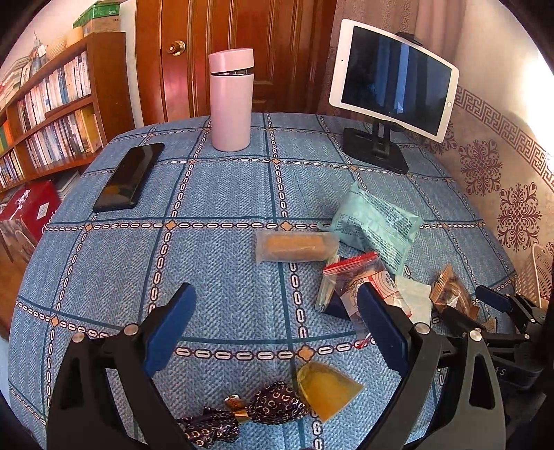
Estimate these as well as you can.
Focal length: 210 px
(1) which one closer to camera, the surface at (340, 151) or the surface at (242, 393)?
Solution: The surface at (242, 393)
(2) which one closer to camera, the surface at (324, 128) or the surface at (186, 162)?
Solution: The surface at (186, 162)
(3) which one closer to camera, the surface at (147, 256) or the surface at (271, 185)?
Solution: The surface at (147, 256)
(4) What's the length of the vector from the surface at (186, 162) to the surface at (242, 393)? In mm, please.
Solution: About 300 millimeters
(5) What distance separates the surface at (303, 192) from the camera? In mm, please.
Solution: About 266 millimeters
(6) Give an estimate of the distance between the surface at (303, 192) and the surface at (340, 151). In mm, please.
Solution: About 158 millimeters
